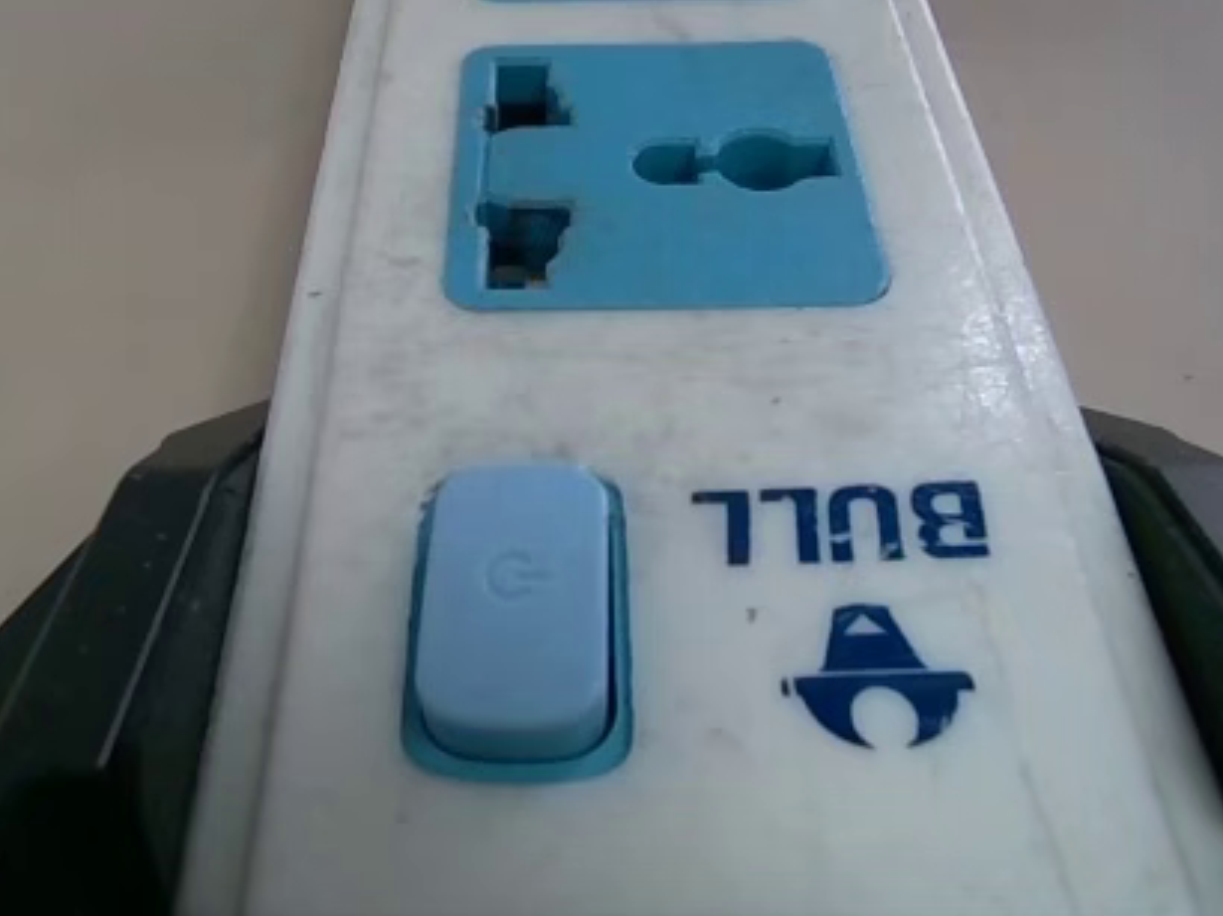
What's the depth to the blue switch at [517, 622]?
6.5cm
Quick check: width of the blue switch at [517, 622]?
1.2cm
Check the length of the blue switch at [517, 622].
1.8cm
